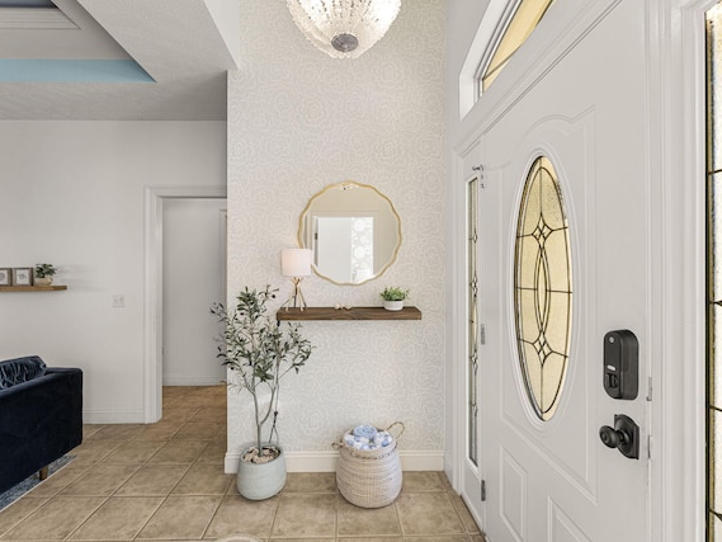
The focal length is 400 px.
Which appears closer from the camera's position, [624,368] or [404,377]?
[624,368]

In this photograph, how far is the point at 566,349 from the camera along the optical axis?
4.25 feet

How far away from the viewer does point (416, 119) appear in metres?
2.63

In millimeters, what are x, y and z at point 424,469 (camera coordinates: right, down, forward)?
(416, 1303, 2622)

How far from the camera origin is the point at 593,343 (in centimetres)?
114

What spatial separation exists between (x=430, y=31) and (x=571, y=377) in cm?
238

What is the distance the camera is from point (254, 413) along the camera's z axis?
2581 mm

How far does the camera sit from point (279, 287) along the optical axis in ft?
8.52

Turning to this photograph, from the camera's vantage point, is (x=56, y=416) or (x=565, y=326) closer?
(x=565, y=326)

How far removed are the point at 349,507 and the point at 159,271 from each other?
259 centimetres

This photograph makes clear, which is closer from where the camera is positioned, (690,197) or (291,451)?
(690,197)

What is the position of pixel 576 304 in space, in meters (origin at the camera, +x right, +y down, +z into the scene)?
(0.65, 0.10, 1.21)

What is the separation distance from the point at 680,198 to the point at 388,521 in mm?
1994

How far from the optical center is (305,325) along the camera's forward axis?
2.60m

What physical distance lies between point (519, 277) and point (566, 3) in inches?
36.4

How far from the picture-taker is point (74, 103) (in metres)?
3.07

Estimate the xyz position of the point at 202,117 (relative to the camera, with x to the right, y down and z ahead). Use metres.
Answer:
(-1.38, -1.34, 3.41)

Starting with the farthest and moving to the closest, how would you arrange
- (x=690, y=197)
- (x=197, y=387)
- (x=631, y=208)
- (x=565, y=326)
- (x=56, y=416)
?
(x=197, y=387) → (x=56, y=416) → (x=565, y=326) → (x=631, y=208) → (x=690, y=197)

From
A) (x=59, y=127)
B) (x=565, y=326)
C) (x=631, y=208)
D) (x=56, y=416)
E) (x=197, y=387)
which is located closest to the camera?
(x=631, y=208)

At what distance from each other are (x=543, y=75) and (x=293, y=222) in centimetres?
166

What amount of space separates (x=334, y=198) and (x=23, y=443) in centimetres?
227

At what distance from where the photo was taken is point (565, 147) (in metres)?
1.25

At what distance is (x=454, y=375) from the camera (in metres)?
2.43
